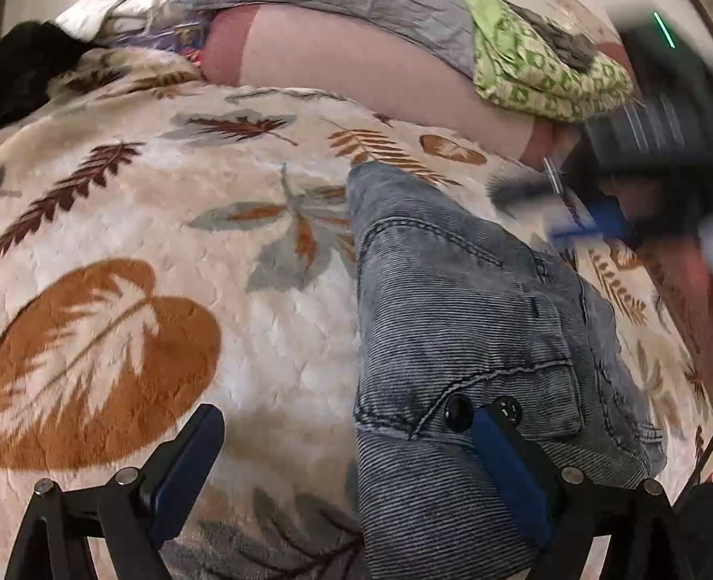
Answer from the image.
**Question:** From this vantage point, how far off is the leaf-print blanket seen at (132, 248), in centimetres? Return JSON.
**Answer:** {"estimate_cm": 15.5}

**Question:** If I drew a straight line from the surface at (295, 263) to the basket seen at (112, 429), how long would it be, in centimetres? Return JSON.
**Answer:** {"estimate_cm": null}

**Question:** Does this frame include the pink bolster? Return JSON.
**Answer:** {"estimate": true}

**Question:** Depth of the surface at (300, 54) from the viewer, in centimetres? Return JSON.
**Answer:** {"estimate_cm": 46.1}

